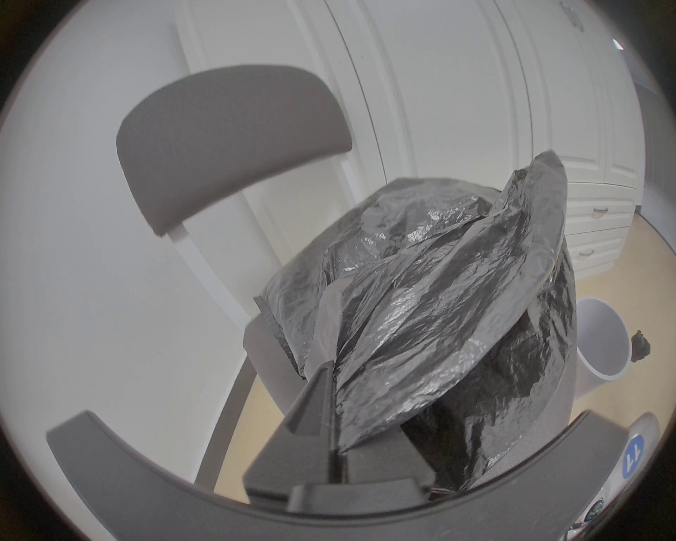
Prompt: Next: pixel (263, 359) or pixel (268, 269), which is closer to the camera?
Response: pixel (263, 359)

Prompt: Next: pixel (216, 368) or pixel (282, 296), which is closer to the camera?
Response: pixel (282, 296)

Prompt: Next: pixel (483, 141) or pixel (272, 418), which is closer to the camera?
Response: pixel (483, 141)

Prompt: From this vantage point, how far off is pixel (286, 296) in inches? Number only.
Response: 8.0

Prompt: How much distance lies between pixel (263, 359) and pixel (282, 296), point to point in inches? Number only.
Response: 3.2

Prompt: how far away is pixel (286, 296) from pixel (272, 418)
In inches, please. Number only.
Response: 23.9

